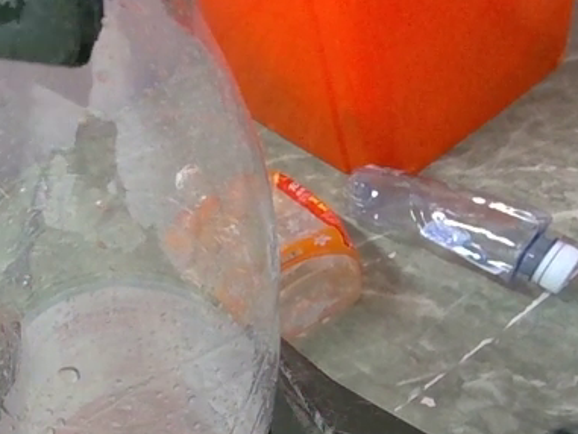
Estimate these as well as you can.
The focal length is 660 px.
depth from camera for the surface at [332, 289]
About 18.8 in.
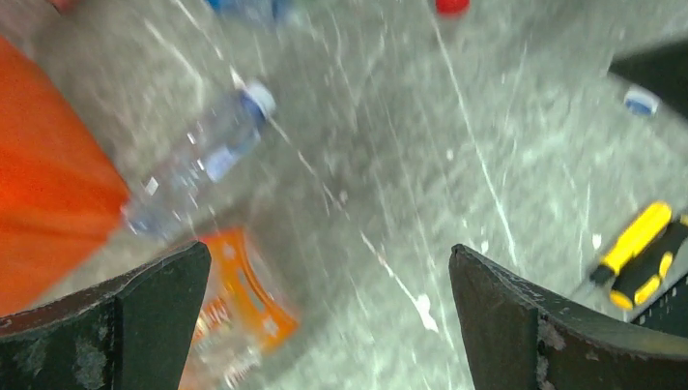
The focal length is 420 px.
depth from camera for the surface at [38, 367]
About 2.6 in.
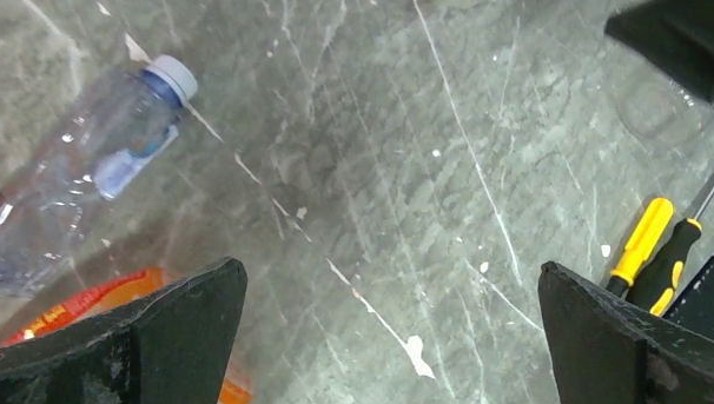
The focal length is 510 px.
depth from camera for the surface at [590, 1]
About 17.1 in.
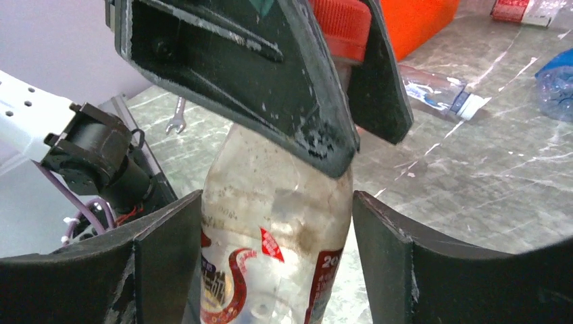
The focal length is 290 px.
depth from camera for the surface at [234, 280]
About 4.6 in.
